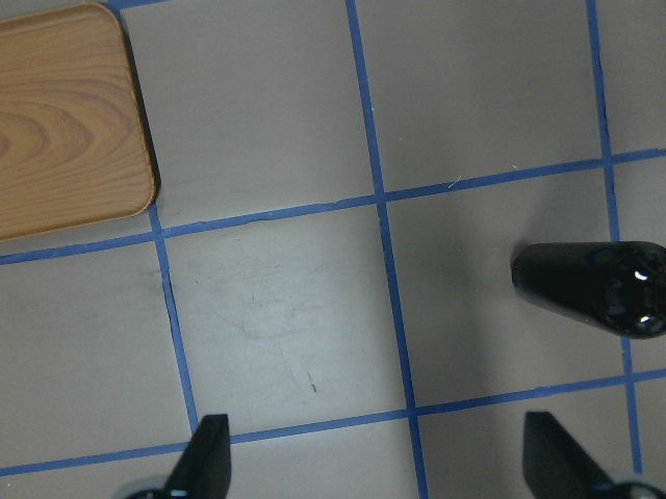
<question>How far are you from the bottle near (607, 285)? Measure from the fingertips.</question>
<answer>25.5 centimeters.</answer>
